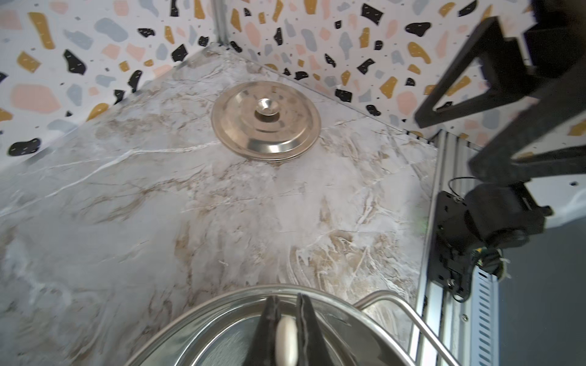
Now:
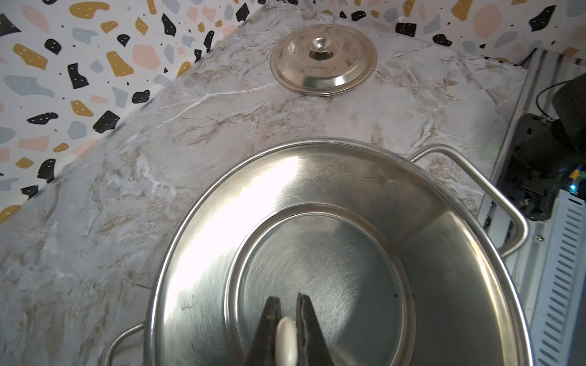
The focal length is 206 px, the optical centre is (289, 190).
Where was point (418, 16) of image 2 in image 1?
[353, 87]
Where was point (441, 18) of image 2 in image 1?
[372, 93]
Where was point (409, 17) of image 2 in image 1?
[346, 86]
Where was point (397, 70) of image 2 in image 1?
[339, 138]
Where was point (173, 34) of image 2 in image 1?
[82, 72]
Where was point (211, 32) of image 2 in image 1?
[139, 72]
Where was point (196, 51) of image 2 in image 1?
[117, 92]
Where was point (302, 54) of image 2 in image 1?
[248, 114]
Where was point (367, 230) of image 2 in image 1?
hidden
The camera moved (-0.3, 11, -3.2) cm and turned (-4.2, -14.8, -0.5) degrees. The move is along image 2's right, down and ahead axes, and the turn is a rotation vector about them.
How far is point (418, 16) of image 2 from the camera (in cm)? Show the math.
Match in image 1: (353, 87)
Lens distortion: small, but non-square pixels can throw off triangulation
Estimated depth ≈ 54.1 cm
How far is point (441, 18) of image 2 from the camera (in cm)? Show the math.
Match in image 1: (372, 93)
Lens distortion: small, but non-square pixels can throw off triangulation
Estimated depth ≈ 52.0 cm
